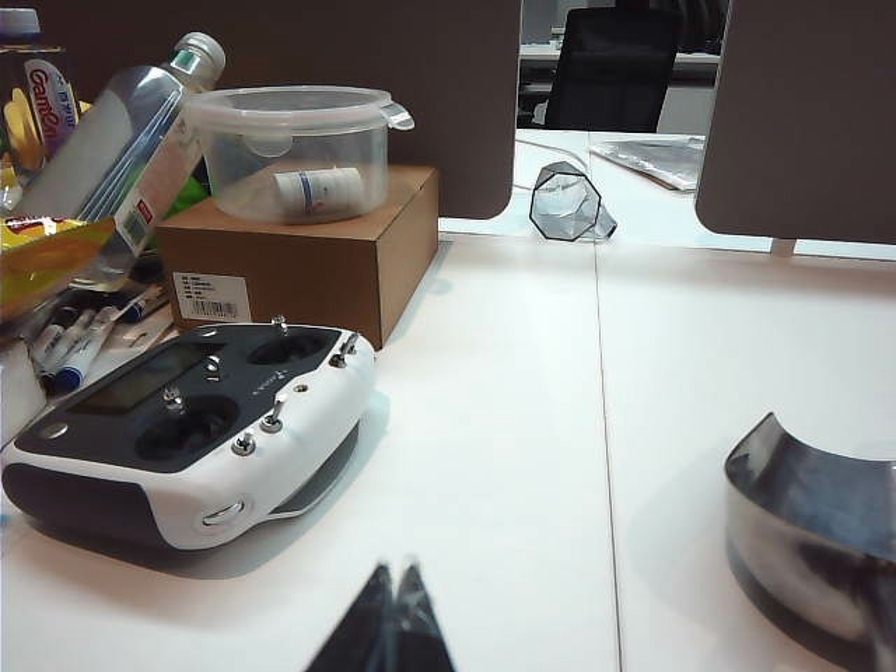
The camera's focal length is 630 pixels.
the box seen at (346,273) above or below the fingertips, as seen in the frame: above
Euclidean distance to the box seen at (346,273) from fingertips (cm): 39
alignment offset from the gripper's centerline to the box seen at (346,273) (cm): left: 8 / down: 10
